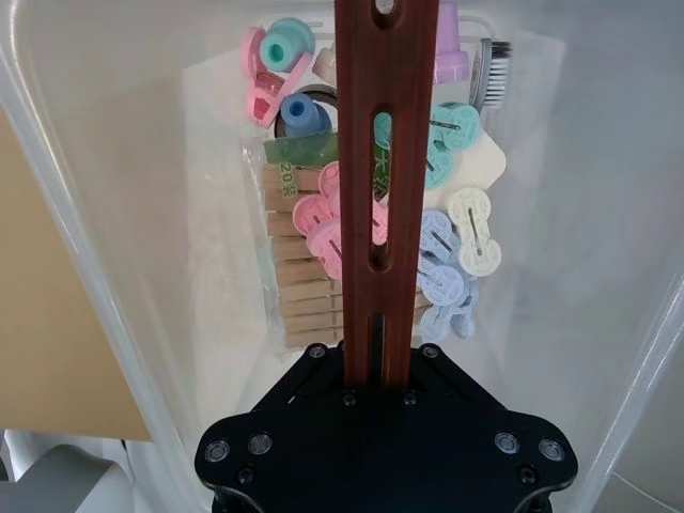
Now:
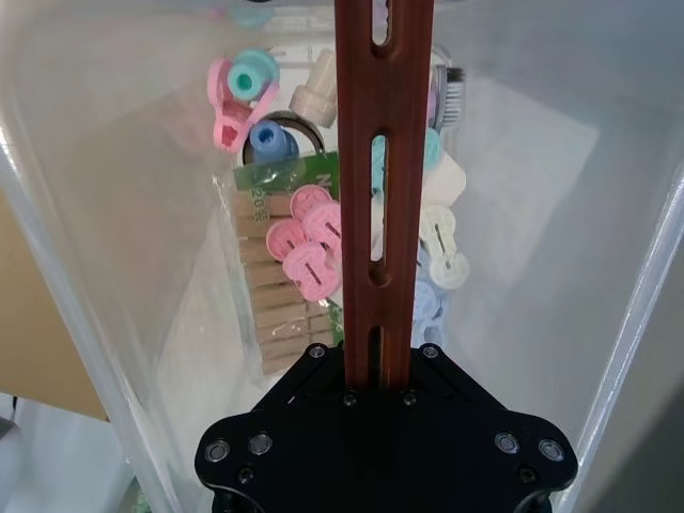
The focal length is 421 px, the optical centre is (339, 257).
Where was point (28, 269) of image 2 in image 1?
[67, 321]
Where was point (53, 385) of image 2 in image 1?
[125, 420]
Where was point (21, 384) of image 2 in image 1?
[100, 424]
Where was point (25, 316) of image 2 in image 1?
[80, 364]
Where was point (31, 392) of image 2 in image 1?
[111, 430]
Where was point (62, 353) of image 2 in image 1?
[121, 389]
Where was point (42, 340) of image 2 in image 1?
[101, 381]
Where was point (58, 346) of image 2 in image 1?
[115, 384]
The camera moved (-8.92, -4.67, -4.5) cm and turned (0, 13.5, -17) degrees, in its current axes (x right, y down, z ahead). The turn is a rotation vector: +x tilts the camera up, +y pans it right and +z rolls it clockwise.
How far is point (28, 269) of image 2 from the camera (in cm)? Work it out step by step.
Match in image 1: (67, 321)
Lens distortion: small
With the camera's turn undone = (67, 321) rotated by (0, -13.5, 17) degrees = (-111, 218)
Shift in x = -111 - 28 = -139 px
Pixels from centre = -111 - 339 = -450 px
Depth = (focal length × move right - pixels from centre × move ahead) / shift = (421 × (-8.92) - (-450) × (-4.5)) / (-139) = (-3755.32 - 2025) / (-139) = -5780.32 / (-139) = 41.6 cm
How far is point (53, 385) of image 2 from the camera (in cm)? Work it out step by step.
Match in image 1: (125, 420)
Lens distortion: small
With the camera's turn undone = (125, 420) rotated by (0, -13.5, 17) degrees = (-68, 351)
Shift in x = -68 - 53 = -121 px
Pixels from centre = -68 - 339 = -407 px
Depth = (focal length × move right - pixels from centre × move ahead) / shift = (421 × (-8.92) - (-407) × (-4.5)) / (-121) = (-3755.32 - 1831.5) / (-121) = -5586.82 / (-121) = 46.2 cm
